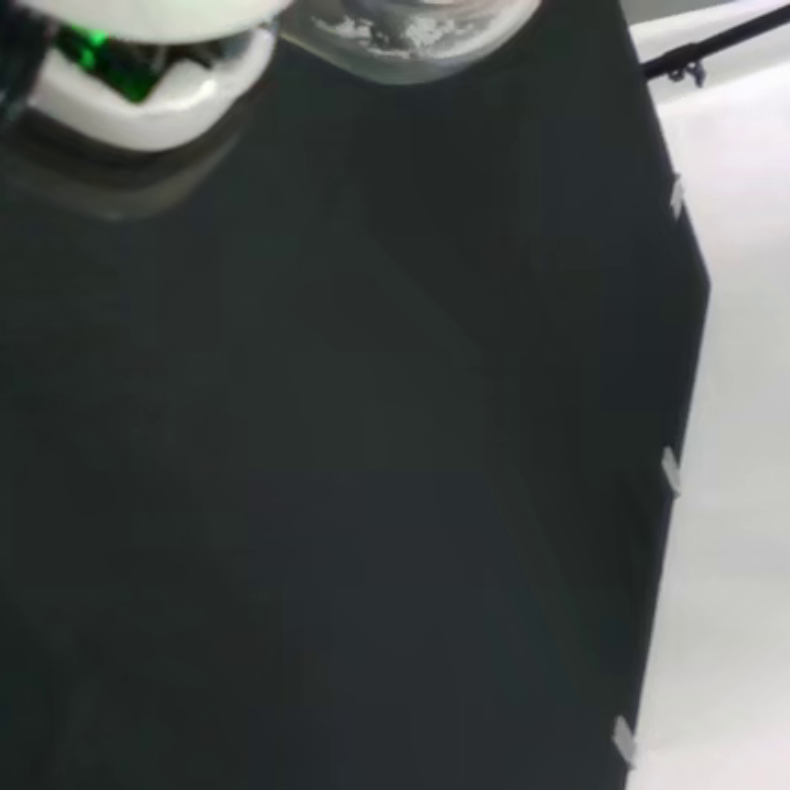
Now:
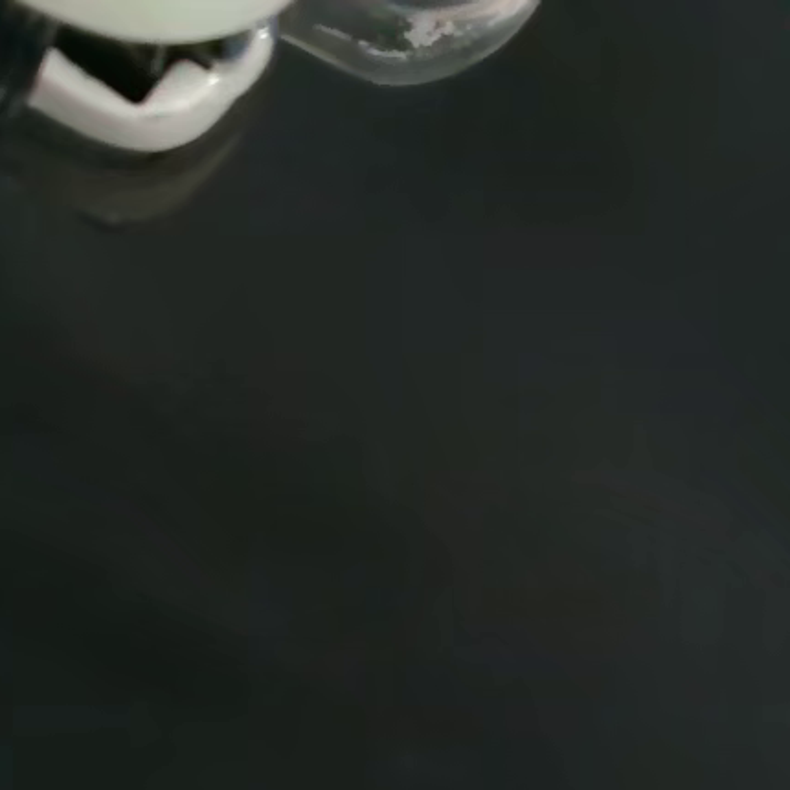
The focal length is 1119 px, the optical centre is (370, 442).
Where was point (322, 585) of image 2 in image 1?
[86, 530]
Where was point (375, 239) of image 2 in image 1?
[225, 196]
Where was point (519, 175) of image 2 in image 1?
[368, 182]
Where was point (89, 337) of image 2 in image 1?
out of view
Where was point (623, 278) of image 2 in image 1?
[432, 312]
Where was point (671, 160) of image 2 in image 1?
[496, 217]
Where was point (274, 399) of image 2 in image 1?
[87, 324]
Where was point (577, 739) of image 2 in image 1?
[284, 741]
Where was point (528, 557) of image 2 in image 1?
[285, 553]
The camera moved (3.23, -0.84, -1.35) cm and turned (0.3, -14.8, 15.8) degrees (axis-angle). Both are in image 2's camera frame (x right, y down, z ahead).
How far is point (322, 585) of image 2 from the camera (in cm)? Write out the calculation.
Match in image 1: (86, 530)
Lens distortion: small
Without the rotation = (86, 530) rotated by (-0.3, 14.8, -15.8) degrees = (412, 566)
Shift in x = 412 − 322 = 90 px
Pixels from centre = 412 − 370 = 42 px
Depth = (focal length × move right − pixels from centre × move ahead) / shift = (1119 × 3.23 − 42 × (-1.35)) / 90 = (3614.37 − (-56.7)) / 90 = 3671.07 / 90 = 40.8 cm
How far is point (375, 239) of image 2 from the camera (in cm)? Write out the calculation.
Match in image 1: (225, 196)
Lens distortion: small
Without the rotation = (225, 196) rotated by (-0.3, 14.8, -15.8) degrees = (451, 213)
Shift in x = 451 − 375 = 76 px
Pixels from centre = 451 − 370 = 81 px
Depth = (focal length × move right − pixels from centre × move ahead) / shift = (1119 × 3.23 − 81 × (-1.35)) / 76 = (3614.37 − (-109.35)) / 76 = 3723.72 / 76 = 49.0 cm
